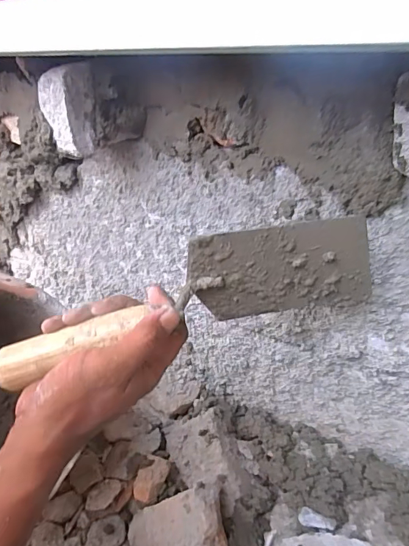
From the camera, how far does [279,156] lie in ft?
1.12

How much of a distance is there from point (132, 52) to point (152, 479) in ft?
1.41

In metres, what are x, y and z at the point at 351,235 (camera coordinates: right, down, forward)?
(0.106, -0.027, 0.299)

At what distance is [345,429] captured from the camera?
1.536 ft

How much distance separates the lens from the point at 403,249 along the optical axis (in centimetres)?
32.5

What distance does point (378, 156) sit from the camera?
29.3 cm

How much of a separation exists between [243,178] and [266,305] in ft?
0.37

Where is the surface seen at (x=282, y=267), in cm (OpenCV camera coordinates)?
(6.1, -0.5, 32.8)

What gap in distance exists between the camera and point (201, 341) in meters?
0.52

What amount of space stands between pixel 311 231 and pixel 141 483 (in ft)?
1.14

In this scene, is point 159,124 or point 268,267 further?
point 159,124

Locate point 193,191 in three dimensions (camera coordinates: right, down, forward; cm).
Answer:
(-1.1, -7.9, 40.8)

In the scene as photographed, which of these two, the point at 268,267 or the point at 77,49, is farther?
the point at 268,267

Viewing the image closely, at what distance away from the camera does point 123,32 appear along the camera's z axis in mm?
256

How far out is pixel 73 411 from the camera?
0.28 metres

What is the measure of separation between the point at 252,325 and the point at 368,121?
9.50 inches

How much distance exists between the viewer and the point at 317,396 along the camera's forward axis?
1.523 feet

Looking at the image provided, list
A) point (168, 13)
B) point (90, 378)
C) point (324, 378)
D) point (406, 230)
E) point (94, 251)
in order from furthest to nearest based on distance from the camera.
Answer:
point (94, 251), point (324, 378), point (406, 230), point (90, 378), point (168, 13)

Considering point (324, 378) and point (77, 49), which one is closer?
point (77, 49)

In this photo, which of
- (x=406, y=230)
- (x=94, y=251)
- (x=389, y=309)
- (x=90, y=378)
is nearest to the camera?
(x=90, y=378)

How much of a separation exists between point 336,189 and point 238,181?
89mm

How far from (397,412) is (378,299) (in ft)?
0.44

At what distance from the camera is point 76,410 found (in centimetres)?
28.0
